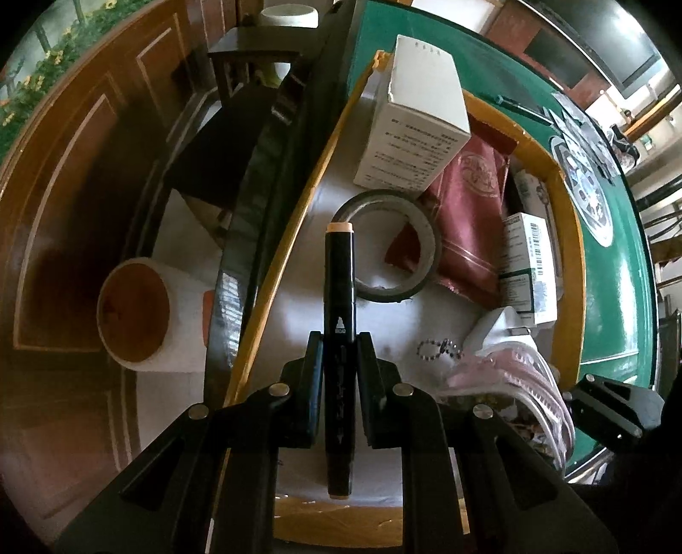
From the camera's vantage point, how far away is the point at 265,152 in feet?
0.586

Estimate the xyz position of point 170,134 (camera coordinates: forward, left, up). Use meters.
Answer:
(0.811, 0.699, 0.602)

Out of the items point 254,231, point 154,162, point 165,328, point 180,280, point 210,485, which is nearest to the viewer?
point 210,485

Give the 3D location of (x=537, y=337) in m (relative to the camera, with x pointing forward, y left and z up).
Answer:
(0.165, -0.163, -0.048)

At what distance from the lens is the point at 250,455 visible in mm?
53

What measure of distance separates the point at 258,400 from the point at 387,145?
0.404 ft

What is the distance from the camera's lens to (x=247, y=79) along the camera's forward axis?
901 mm

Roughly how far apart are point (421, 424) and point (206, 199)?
525 millimetres

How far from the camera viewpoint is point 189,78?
0.764 metres

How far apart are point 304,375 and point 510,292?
139 millimetres

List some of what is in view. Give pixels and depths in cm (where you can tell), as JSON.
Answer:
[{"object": "green table", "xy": [614, 298]}, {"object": "red pouch", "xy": [469, 204], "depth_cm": 14.8}, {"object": "white pot", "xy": [136, 315], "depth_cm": 49.2}, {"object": "small ball chain", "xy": [439, 347]}, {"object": "black marker", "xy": [338, 272], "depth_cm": 11.3}, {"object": "barcode box", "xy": [529, 260], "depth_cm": 13.5}]

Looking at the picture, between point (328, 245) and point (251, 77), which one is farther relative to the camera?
point (251, 77)

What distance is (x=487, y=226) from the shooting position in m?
0.148

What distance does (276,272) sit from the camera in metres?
0.099

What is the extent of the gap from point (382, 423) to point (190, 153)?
61.4 centimetres

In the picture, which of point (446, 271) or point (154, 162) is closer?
point (446, 271)

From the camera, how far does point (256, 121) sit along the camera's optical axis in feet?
1.661

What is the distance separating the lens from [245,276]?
0.151 meters
